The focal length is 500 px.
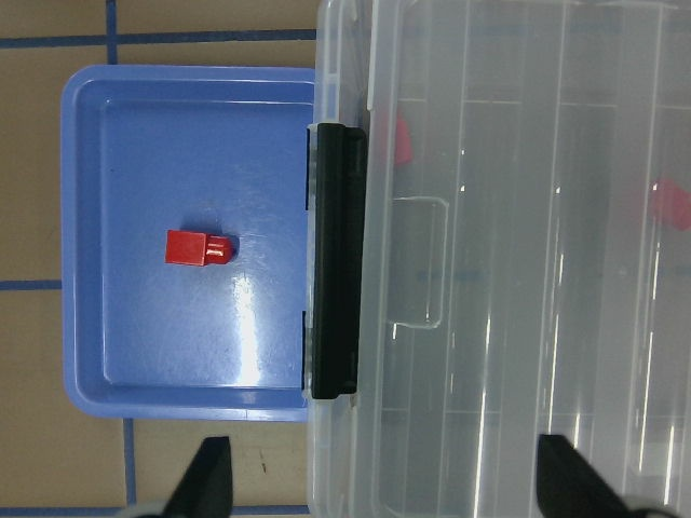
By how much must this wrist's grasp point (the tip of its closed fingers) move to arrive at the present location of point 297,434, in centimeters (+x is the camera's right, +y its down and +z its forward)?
(-6.4, 11.8, 34.6)

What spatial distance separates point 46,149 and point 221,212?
18.4 centimetres

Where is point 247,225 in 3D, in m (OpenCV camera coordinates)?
(-0.100, -0.036, 0.496)

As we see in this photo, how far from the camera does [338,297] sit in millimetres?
328

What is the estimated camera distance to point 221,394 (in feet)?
1.639

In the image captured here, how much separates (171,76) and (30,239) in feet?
0.710

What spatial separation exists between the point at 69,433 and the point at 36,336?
10.5 centimetres

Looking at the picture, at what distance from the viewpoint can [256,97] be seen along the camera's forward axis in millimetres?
483

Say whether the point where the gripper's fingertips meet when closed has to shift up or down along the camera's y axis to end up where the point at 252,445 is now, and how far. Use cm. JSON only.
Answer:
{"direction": "down", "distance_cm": 12.9}

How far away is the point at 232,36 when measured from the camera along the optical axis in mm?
486

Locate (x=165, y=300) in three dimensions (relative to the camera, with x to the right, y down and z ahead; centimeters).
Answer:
(-18.3, 4.0, 50.1)

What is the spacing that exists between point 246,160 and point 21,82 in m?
0.236

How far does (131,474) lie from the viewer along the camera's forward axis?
20.10 inches

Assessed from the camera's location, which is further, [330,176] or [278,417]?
[278,417]

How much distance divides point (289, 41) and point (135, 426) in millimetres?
414

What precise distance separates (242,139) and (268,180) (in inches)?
1.86

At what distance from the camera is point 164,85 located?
0.473 m

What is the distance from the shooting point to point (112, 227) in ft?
1.632

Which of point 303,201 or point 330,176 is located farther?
point 303,201

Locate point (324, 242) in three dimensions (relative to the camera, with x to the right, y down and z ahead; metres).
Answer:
(-0.016, -0.012, 0.325)

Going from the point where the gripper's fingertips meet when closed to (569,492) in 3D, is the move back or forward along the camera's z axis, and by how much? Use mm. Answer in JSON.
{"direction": "back", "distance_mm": 37}

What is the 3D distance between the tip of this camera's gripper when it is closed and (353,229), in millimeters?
187

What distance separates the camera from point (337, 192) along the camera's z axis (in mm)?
325

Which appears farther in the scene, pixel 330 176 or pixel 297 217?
pixel 297 217

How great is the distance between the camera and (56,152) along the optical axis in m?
0.494
